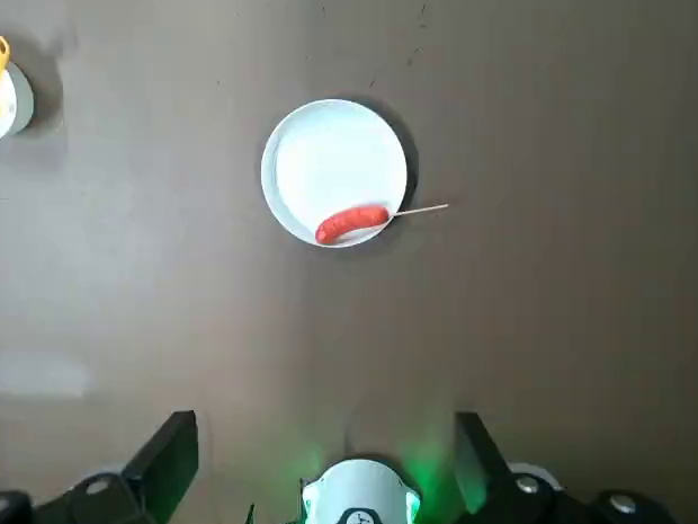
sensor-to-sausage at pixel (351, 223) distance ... 0.554 metres.
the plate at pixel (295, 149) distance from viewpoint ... 0.556 metres.
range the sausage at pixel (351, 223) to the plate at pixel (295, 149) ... 0.119 metres.
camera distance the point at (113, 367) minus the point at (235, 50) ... 0.132 metres.
